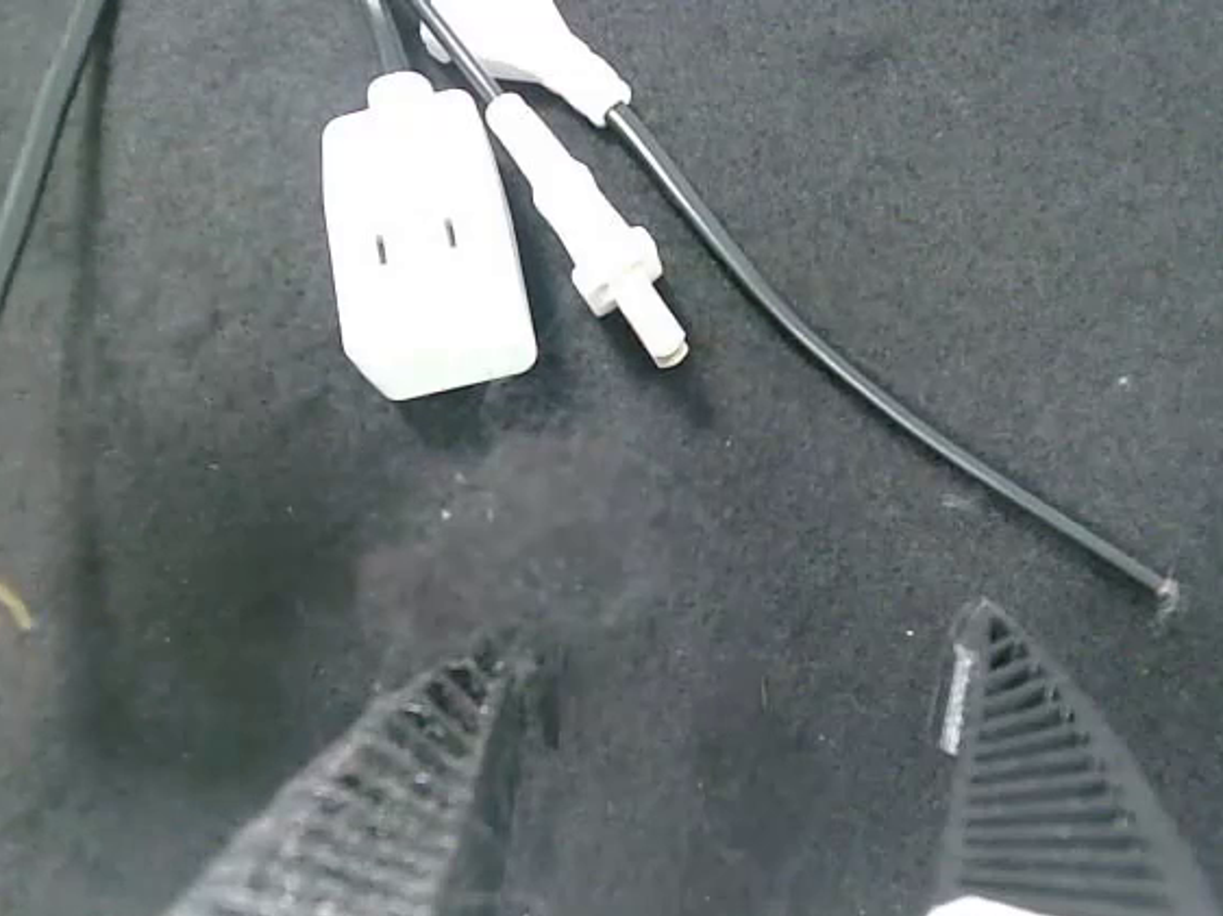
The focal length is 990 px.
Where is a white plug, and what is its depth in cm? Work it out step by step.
Position in the image: (423, 249)
Endpoints: (384, 77), (449, 388)
Size in the image = √((449 - 384)² + (388 - 77)²) = 318 px
Real size ≈ 5.6 cm
Depth = focal length × real size / size in the image = 990 × 5.6 / 318 = 17.4 cm
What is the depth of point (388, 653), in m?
0.17
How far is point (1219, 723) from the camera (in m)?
0.16
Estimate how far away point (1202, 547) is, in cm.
16.4
